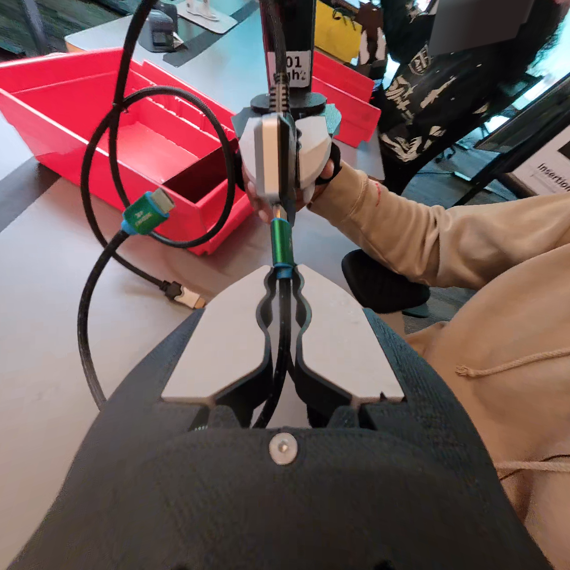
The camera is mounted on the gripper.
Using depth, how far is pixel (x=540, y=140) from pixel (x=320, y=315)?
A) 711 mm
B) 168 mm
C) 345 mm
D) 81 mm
A
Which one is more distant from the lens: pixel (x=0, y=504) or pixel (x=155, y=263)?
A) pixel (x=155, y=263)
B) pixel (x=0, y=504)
A
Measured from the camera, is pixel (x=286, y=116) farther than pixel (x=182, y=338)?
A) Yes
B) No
A
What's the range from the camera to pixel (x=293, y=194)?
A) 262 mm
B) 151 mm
B
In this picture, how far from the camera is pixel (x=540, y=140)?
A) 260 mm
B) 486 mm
B
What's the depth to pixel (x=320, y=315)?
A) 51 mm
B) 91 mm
B
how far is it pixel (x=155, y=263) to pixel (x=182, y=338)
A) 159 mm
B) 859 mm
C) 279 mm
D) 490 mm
C
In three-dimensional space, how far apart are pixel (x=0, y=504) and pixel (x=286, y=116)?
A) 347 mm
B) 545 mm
A
